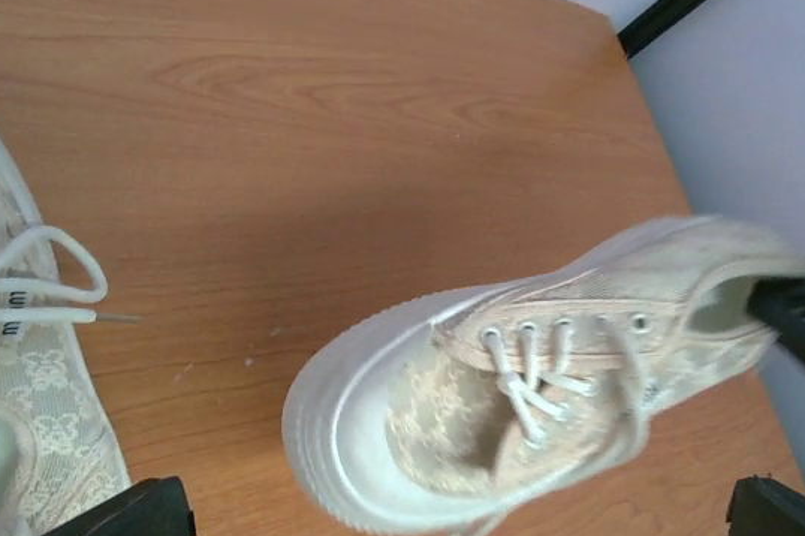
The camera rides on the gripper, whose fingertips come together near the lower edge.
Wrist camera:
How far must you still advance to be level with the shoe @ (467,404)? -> ~4.2 inches
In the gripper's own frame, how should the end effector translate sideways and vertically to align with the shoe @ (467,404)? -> 0.1 inches right, then 2.0 inches down
